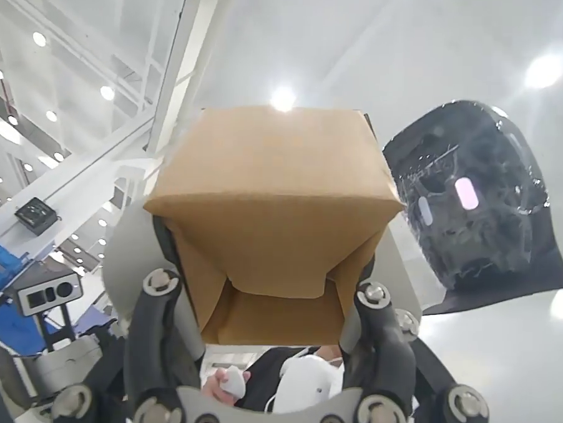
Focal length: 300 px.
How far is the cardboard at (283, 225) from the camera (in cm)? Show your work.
True size ~ 7.3 cm
Opposite edges: (167, 225), (386, 225)
Size in pixels = 386 - 167 = 219 px
Distance = focal length * true size / size in pixels = 300 * 7.3 / 219 = 10.0 cm
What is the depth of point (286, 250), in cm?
11.0
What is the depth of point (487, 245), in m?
0.302
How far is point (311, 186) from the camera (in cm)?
9.2
